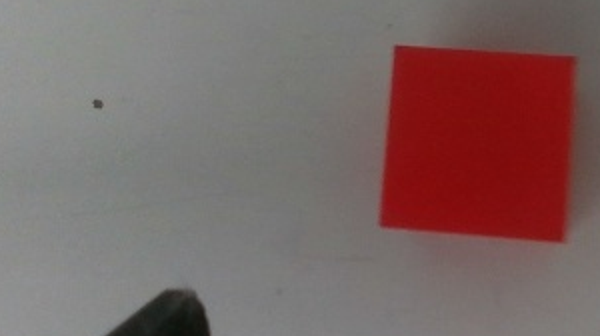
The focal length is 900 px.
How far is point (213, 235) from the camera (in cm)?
29.3
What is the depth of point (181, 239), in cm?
29.4
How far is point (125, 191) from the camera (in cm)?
29.9
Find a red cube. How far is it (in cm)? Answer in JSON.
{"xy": [483, 103], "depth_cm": 23.9}
